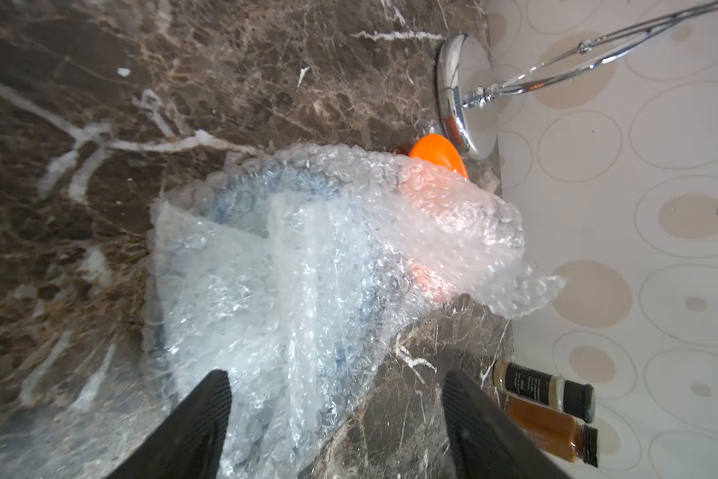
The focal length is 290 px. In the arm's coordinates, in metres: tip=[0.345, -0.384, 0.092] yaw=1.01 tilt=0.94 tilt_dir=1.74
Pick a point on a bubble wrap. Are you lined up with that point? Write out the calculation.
Bubble wrap: pixel (248, 316)
Where the gripper would land if lowered vertically: (256, 350)
Offset right in the picture ≈ -0.003 m
Offset up in the picture ≈ 0.015 m
Picture right, in the arm's axes = (cos(yaw), sin(yaw)) = (cos(1.01), sin(1.01)) = (0.532, 0.847)
Picture up, in the arm's axes = (-sin(yaw), cos(yaw)) = (-0.847, 0.532)
Move = offset right * picture right + offset up * picture up = -0.003 * (0.532, 0.847) + 0.015 * (-0.847, 0.532) = (-0.014, 0.005) m
Goal = tip + move = (0.345, -0.384) + (-0.014, 0.005) = (0.331, -0.379) m
Length of the move = sqrt((-0.014)^2 + 0.005^2) = 0.015 m
Lined up (within 0.02 m)? 0.015 < 0.02, so yes
